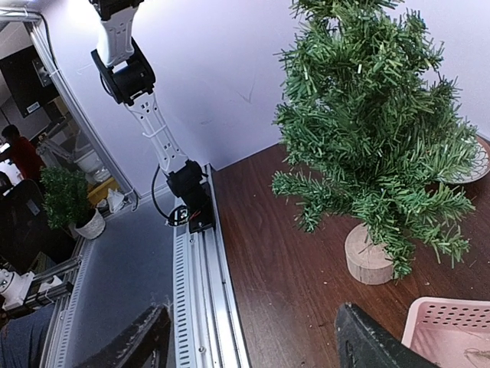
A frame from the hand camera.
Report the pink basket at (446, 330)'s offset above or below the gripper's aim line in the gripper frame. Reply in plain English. That's 195 mm down, gripper frame.
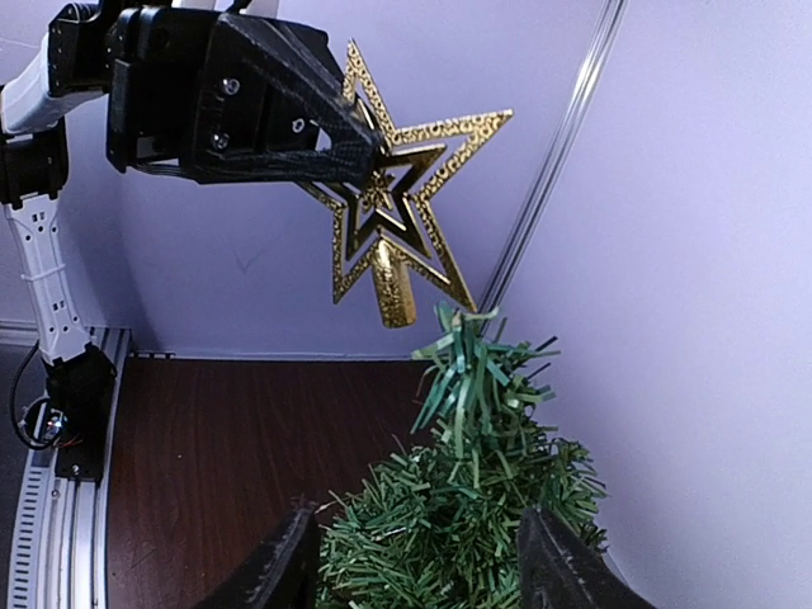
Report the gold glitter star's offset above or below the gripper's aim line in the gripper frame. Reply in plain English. That's 49 mm up, gripper frame.
